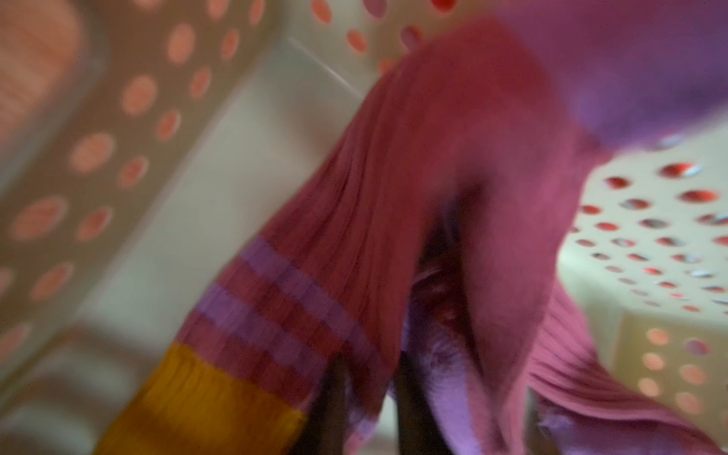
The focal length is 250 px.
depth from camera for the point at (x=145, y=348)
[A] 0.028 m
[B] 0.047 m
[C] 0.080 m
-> [C] 0.080 m
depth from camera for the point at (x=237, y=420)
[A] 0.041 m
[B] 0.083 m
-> [B] 0.083 m
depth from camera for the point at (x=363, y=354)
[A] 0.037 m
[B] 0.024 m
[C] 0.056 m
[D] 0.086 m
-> [D] 0.086 m
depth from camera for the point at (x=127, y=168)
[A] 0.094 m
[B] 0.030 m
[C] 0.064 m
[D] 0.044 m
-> [C] 0.064 m
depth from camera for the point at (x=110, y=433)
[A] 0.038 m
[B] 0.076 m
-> [B] 0.076 m
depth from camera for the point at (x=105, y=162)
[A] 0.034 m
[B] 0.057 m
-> [B] 0.057 m
